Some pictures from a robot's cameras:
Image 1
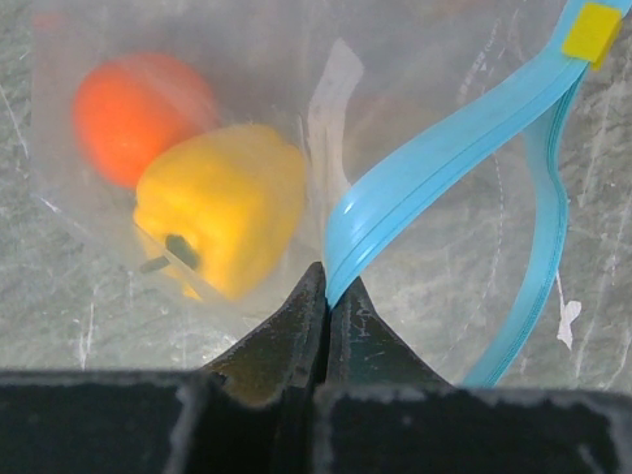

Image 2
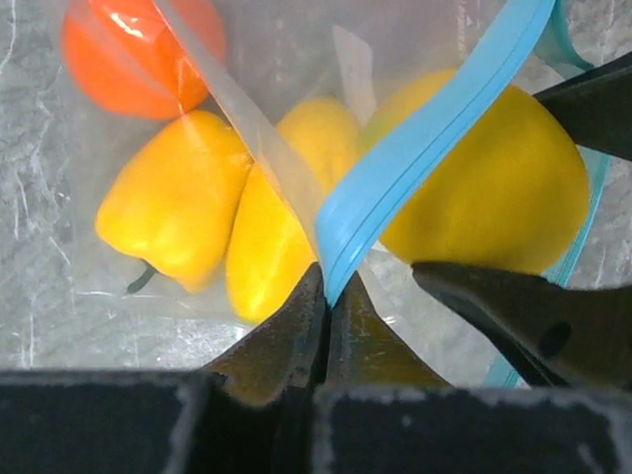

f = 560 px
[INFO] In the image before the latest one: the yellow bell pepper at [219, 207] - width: 0.077m
